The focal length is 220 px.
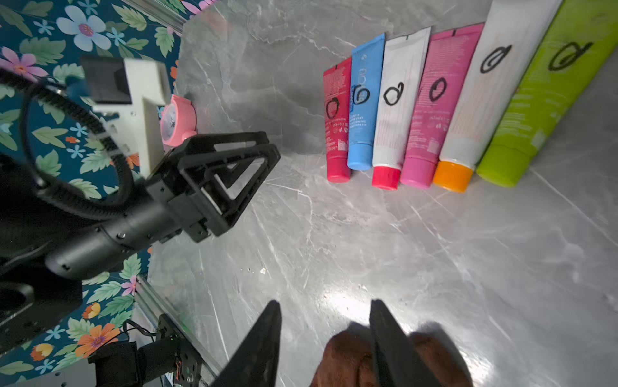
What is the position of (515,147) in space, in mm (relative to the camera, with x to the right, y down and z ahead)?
(151, -29, 165)

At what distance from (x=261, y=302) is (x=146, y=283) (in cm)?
52.5

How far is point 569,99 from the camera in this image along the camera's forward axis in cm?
15.8

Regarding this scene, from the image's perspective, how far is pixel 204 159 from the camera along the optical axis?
0.183m

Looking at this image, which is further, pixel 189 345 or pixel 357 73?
pixel 189 345

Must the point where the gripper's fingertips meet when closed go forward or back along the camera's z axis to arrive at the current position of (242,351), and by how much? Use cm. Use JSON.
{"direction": "back", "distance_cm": 2.4}

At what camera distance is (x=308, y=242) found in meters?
0.304

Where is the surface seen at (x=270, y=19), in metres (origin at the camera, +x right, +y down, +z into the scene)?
(-0.088, -0.293, 0.404)

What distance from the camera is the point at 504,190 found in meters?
0.186

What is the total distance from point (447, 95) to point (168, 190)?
0.259m

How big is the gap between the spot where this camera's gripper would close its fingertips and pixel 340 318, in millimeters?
199

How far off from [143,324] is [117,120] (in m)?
0.707

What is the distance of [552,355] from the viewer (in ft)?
0.533

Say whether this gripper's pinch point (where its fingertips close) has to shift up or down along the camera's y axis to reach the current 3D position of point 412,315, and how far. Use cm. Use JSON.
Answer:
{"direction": "down", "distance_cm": 6.9}

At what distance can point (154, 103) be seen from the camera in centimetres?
17.5

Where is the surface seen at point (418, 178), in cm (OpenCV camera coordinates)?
(9.4, -0.9, 20.3)

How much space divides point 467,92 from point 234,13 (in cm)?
52.0

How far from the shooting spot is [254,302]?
1.178 ft

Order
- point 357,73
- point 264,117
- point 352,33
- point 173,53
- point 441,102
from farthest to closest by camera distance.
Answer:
1. point 173,53
2. point 264,117
3. point 352,33
4. point 357,73
5. point 441,102

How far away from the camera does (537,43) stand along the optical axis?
0.567 feet

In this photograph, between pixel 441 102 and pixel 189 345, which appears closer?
pixel 441 102

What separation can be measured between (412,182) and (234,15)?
0.528 meters

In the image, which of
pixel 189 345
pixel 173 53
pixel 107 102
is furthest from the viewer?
pixel 173 53

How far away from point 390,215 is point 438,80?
13.6 cm

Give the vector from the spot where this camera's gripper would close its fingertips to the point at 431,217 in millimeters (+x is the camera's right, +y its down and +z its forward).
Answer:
(113, -24, 122)

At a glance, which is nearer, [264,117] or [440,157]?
[440,157]

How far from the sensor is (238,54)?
456 mm
